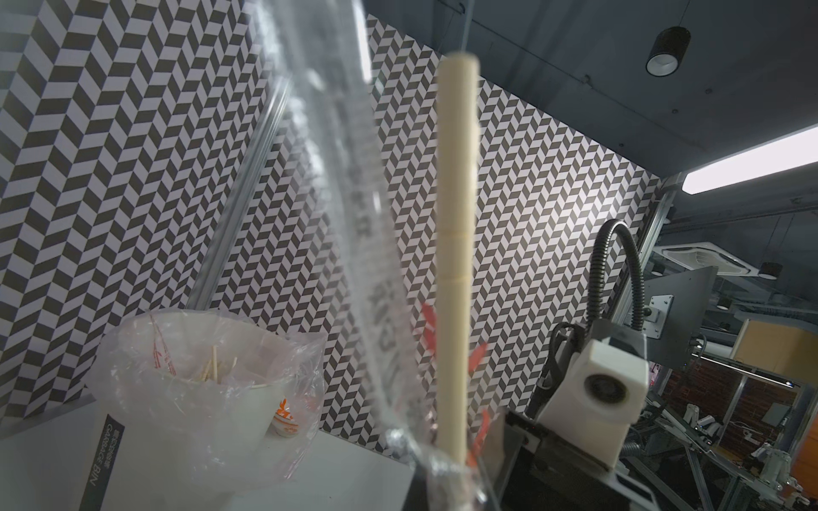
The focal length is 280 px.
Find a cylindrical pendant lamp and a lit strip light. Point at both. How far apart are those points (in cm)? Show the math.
Cylindrical pendant lamp: pixel (667, 51), depth: about 135.0 cm
Lit strip light: pixel (752, 159), depth: about 54.9 cm
Offset in the image plane: about 92.0 cm
Depth offset = 135.0 - 54.9 = 80.1 cm
Distance = sqrt(offset in the image plane^2 + depth offset^2) = sqrt(92.0^2 + 80.1^2) = 122.0 cm
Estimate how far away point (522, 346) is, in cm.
76.6
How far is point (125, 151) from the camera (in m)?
0.426
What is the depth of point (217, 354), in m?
0.430
